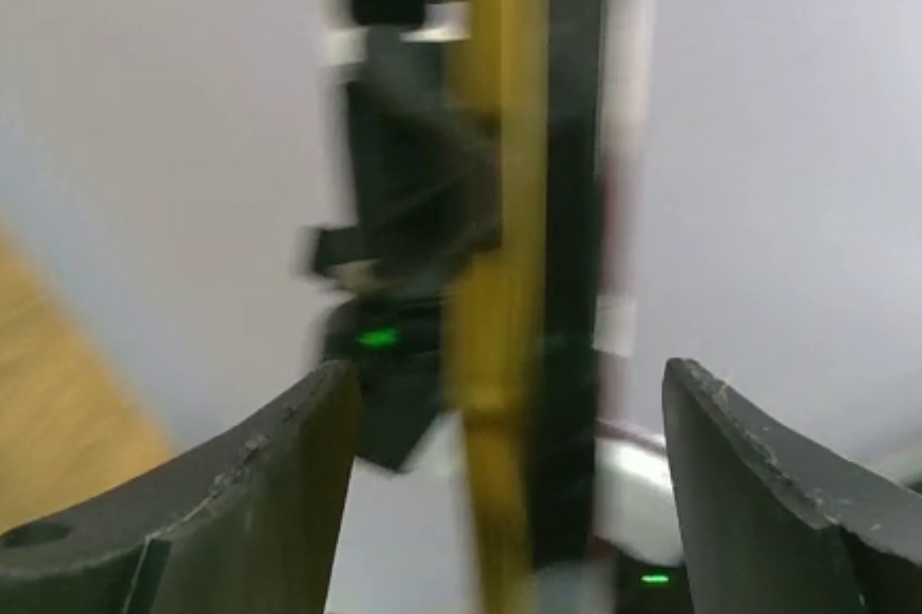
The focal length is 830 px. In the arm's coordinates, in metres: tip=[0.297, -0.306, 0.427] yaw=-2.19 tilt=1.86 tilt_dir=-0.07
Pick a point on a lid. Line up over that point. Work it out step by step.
Lid: at (521, 147)
Going straight down, the gripper lands: left of the picture
Error right in the picture ≈ -0.036 m (as if seen from straight overhead; perspective puts the point's pixel right of the landing spot)
Error up in the picture ≈ -0.025 m
Picture right, in the arm's axes = (cos(yaw), sin(yaw)) = (cos(-2.19), sin(-2.19)) = (-0.580, -0.814)
Picture up, in the arm's axes = (-sin(yaw), cos(yaw)) = (0.814, -0.580)
Move = error right × picture right + error up × picture up = -0.036 × (-0.580, -0.814) + (-0.025) × (0.814, -0.580) = (0.001, 0.044) m
Target = tip + move = (0.297, -0.306) + (0.001, 0.044) = (0.298, -0.262) m
Length of the move = √(0.001² + 0.044²) = 0.044 m
Lined up to begin with (within 0.02 m)? 0.044 ≥ 0.02, so no
